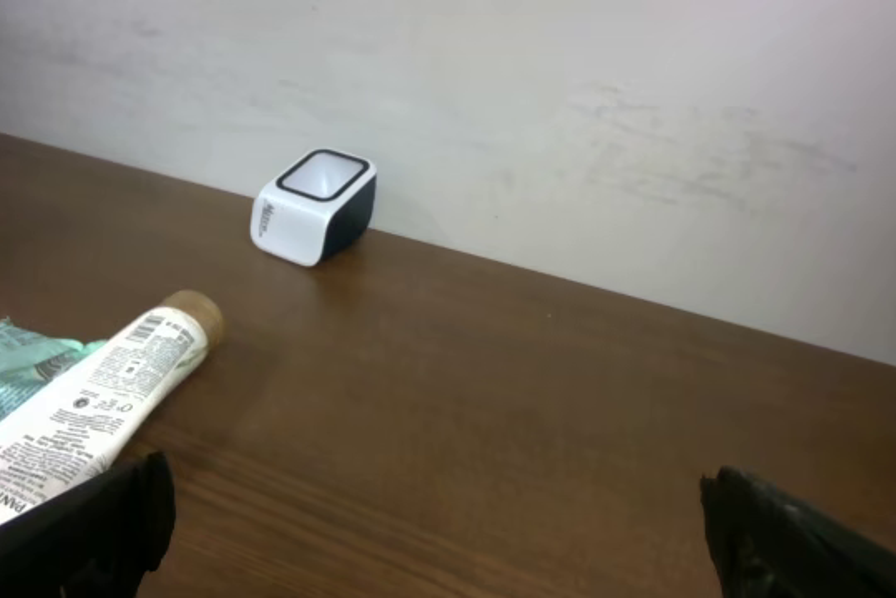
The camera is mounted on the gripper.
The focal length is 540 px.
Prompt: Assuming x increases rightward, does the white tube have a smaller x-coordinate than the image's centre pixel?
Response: yes

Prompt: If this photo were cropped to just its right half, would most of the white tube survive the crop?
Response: no

